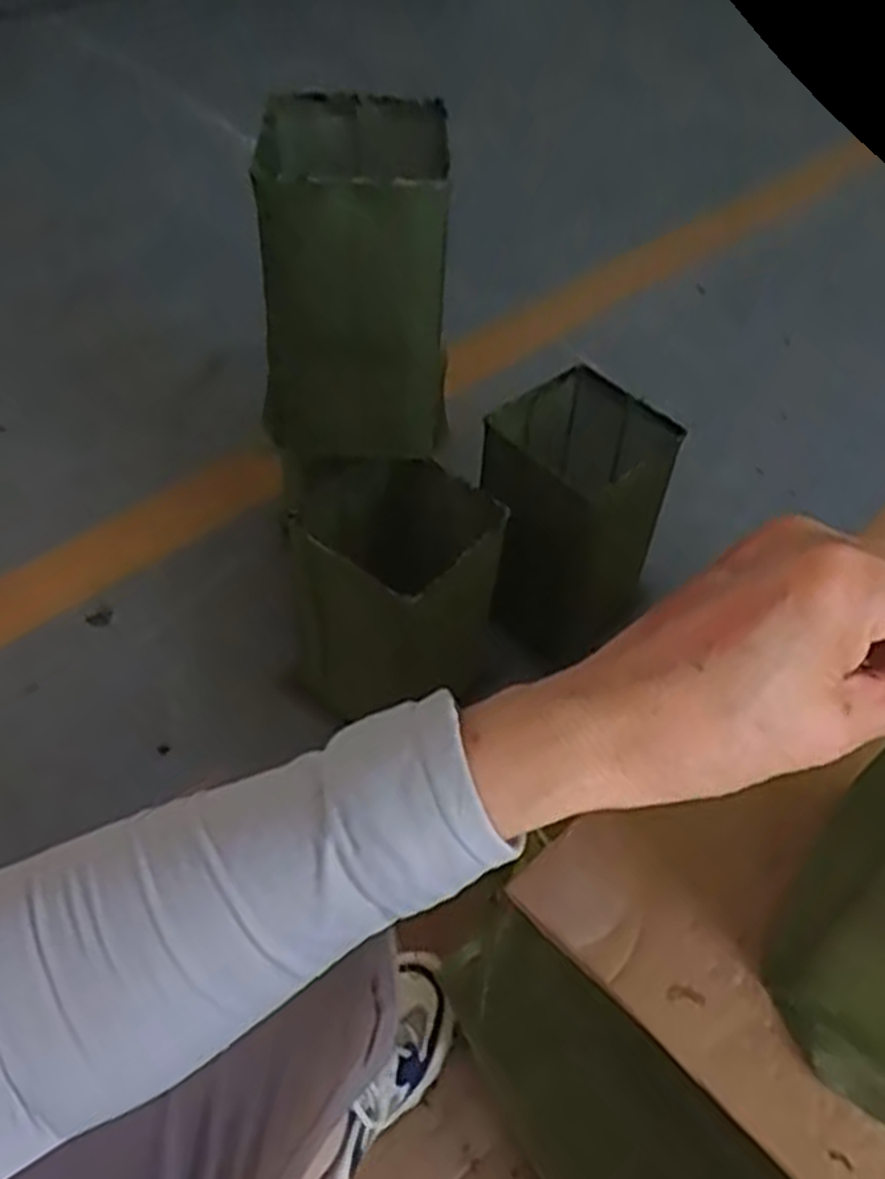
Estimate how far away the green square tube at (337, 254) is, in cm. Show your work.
Edges: (349, 93), (349, 457)
Physical span ≈ 30.9 cm
Apparent span = 457 − 93 = 364 px
Focal length ≈ 940 px
Distance from the camera = focal length × physical span ÷ apparent span = 940 × 30.9 ÷ 364 = 79.8 cm
